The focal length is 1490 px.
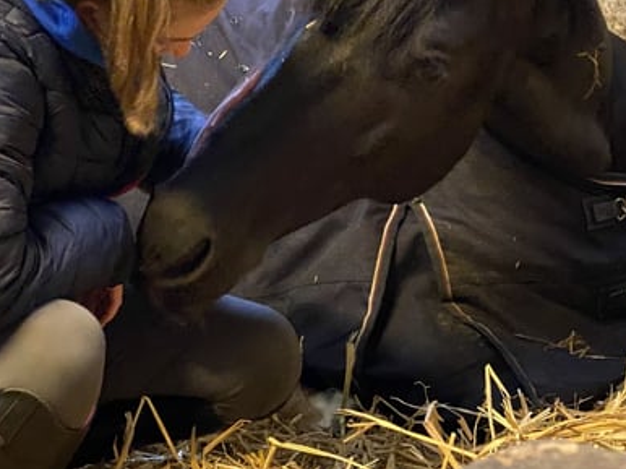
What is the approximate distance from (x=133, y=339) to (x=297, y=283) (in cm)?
55

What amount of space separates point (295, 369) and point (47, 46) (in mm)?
798

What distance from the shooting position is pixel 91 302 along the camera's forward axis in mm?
2356

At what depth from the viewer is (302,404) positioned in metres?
2.78

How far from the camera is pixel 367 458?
259 cm

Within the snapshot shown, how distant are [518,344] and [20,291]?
1.17m

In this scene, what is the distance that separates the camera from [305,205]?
95.5 inches

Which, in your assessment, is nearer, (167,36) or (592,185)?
(167,36)

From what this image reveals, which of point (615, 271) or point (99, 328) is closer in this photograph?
point (99, 328)

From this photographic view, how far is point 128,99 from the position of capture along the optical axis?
81.0 inches

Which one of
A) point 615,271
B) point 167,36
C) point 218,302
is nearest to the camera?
point 167,36

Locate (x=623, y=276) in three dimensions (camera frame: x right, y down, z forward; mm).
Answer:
(622, 84, 3000)

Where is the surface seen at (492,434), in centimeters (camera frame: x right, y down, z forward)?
(29, 33, 247)

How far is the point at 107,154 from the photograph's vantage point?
223 cm

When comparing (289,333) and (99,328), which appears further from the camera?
(289,333)

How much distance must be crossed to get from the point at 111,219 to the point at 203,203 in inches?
6.6

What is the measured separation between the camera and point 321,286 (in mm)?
2937

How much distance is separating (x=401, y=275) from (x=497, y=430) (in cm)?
37

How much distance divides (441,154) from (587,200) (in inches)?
23.3

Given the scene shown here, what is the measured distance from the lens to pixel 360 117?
7.75 ft

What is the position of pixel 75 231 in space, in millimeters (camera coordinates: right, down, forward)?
(-342, -5, 2133)

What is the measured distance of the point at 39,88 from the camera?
206 centimetres

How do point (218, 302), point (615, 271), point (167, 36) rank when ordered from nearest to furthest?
point (167, 36), point (218, 302), point (615, 271)
